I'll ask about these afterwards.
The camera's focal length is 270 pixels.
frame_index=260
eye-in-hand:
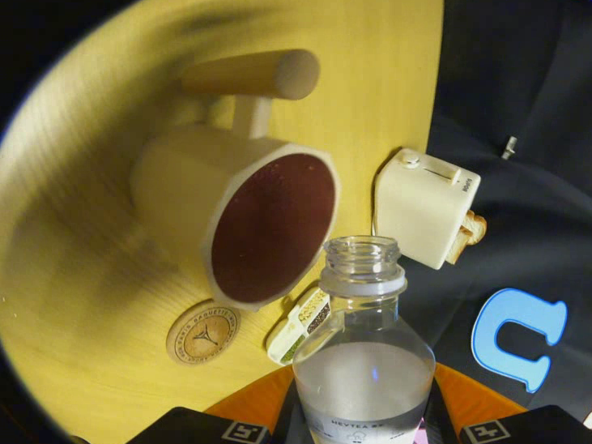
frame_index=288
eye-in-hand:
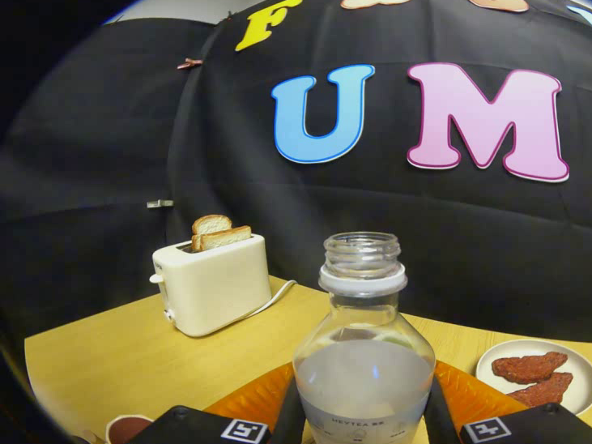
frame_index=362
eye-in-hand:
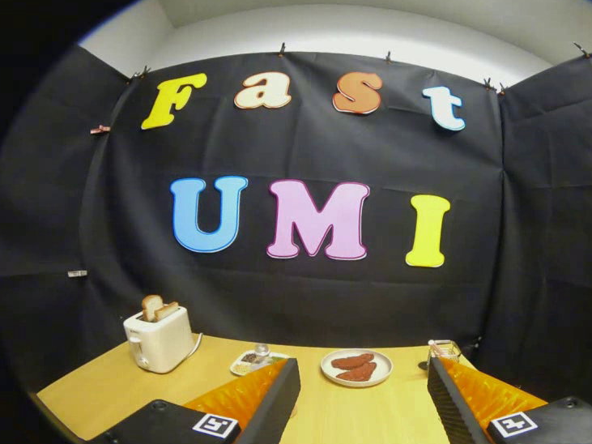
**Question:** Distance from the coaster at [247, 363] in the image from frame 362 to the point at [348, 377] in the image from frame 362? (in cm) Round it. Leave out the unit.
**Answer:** 30

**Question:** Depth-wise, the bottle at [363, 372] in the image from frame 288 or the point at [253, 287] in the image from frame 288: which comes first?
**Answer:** bottle at [363, 372] in the image from frame 288

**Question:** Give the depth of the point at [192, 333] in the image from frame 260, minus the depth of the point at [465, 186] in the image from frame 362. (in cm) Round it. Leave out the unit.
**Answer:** -67

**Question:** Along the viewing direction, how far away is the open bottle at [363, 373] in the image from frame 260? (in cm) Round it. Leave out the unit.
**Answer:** 8

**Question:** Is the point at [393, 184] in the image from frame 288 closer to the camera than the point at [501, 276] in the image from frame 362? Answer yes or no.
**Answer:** Yes.

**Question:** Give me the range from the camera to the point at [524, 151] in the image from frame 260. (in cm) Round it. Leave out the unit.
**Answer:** 73

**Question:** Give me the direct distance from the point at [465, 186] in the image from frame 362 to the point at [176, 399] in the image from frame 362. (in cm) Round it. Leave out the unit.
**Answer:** 124

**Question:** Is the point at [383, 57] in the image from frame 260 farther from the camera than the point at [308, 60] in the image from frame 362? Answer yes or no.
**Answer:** No.

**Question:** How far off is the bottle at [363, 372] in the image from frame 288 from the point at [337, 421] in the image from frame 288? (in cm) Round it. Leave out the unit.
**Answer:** 3

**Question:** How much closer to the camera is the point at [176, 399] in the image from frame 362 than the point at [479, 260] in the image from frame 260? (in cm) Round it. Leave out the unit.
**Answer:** 19

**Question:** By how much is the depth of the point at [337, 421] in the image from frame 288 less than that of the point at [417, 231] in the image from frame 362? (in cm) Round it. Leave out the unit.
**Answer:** 81

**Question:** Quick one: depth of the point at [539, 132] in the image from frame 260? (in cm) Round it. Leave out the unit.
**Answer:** 64

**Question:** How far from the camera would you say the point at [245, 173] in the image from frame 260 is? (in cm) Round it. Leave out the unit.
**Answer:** 8

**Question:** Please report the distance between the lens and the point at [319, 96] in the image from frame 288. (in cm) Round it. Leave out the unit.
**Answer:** 64

